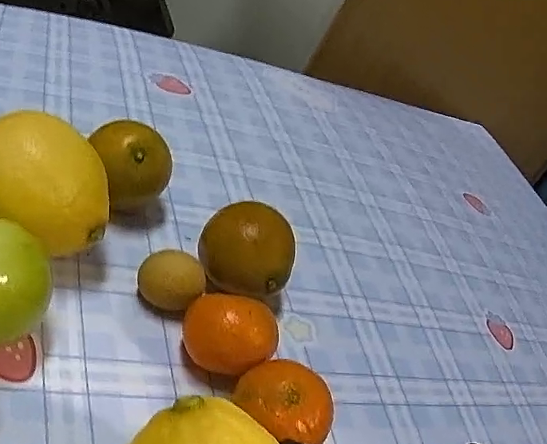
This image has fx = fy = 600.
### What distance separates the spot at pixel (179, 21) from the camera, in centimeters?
Roughly 127.8 centimeters from the viewpoint.

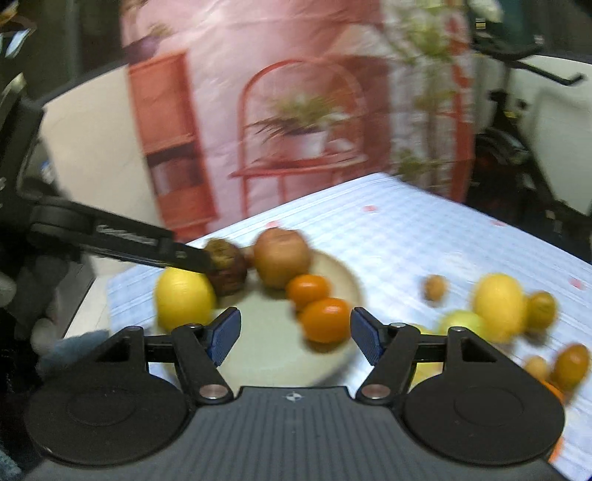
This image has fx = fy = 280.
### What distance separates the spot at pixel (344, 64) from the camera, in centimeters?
Roughly 73.0 centimeters from the viewpoint.

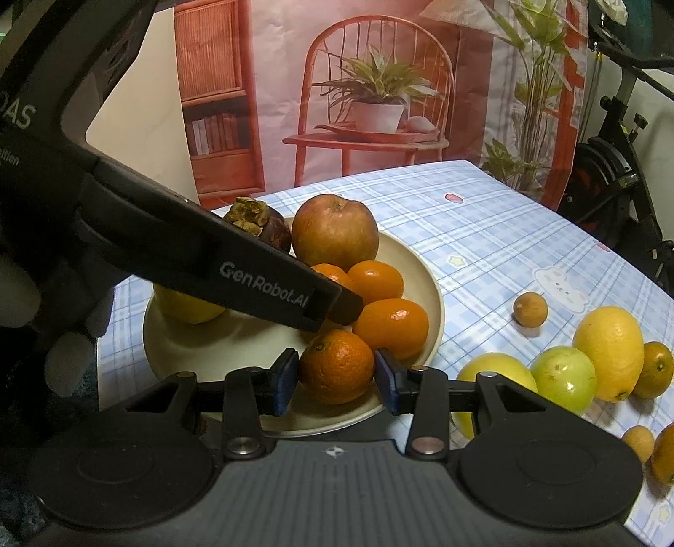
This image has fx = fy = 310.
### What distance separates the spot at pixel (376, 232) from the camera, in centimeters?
Roughly 22.2 centimeters from the viewpoint.

